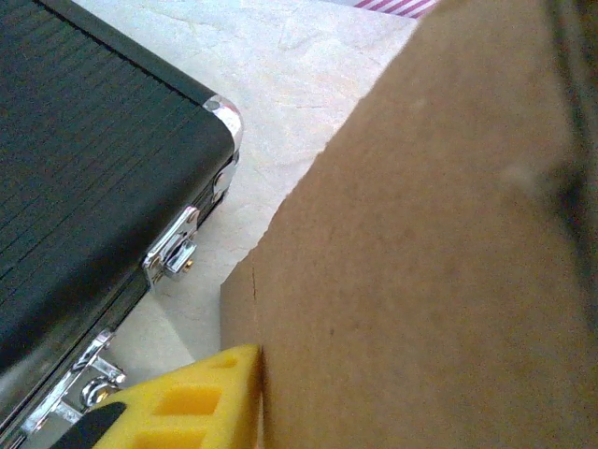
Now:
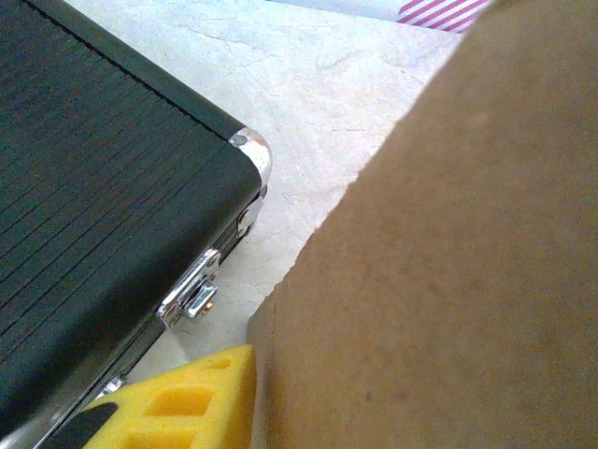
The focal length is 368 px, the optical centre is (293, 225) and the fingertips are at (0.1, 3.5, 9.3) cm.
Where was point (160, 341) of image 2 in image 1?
[143, 303]
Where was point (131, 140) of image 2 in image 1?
[109, 105]
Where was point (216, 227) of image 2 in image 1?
[194, 186]
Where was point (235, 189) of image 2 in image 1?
[211, 151]
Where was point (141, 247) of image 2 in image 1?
[126, 201]
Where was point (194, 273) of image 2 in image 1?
[176, 228]
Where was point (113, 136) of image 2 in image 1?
[92, 101]
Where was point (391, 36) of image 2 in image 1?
[349, 19]
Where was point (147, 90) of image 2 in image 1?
[122, 60]
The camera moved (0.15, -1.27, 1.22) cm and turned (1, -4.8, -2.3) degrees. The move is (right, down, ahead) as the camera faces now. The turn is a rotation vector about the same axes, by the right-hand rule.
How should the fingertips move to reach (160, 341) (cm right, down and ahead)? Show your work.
Same point in image 1: (143, 303)
Lens distortion: small
With the camera's turn undone = (143, 303) rotated by (-1, 4.8, 2.3) degrees = (174, 302)
Shift in y = 302 - 341 = -39 px
Pixels from centre = 302 - 225 = 77 px
Depth = (focal length × move down - pixels from centre × move ahead) / shift = (368 × (-1.27) - 77 × 1.22) / (-39) = (-467.36 - 93.94) / (-39) = -561.3 / (-39) = 14.4 cm
Right of the camera = (x - centre x) × depth / focal length = (160 - 293) × 14.4 / 368 = -5.2 cm
Down from the camera = (y - centre y) × depth / focal length = (341 - 225) × 14.4 / 368 = 4.5 cm
From the fingertips = (right, down, depth) - fingertips = (-5.2, 4.5, 14.4) - (0.1, 3.5, 9.3) = (-5.3, 1.0, 5.1) cm
Is that point where the fingertips would close? no
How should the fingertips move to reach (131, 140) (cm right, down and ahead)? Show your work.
Same point in image 1: (109, 105)
Lens distortion: small
With the camera's turn undone = (109, 105) rotated by (-1, 4.8, 2.3) degrees = (151, 110)
Shift in y = 110 - 140 = -30 px
Pixels from centre = 110 - 225 = -115 px
Depth = (focal length × move down - pixels from centre × move ahead) / shift = (368 × (-1.27) - (-115) × 1.22) / (-30) = (-467.36 - (-140.3)) / (-30) = -327.06 / (-30) = 10.9 cm
Right of the camera = (x - centre x) × depth / focal length = (131 - 293) × 10.9 / 368 = -4.8 cm
Down from the camera = (y - centre y) × depth / focal length = (140 - 225) × 10.9 / 368 = -2.5 cm
From the fingertips = (right, down, depth) - fingertips = (-4.8, -2.5, 10.9) - (0.1, 3.5, 9.3) = (-4.9, -6.0, 1.6) cm
Is that point where the fingertips would close? no
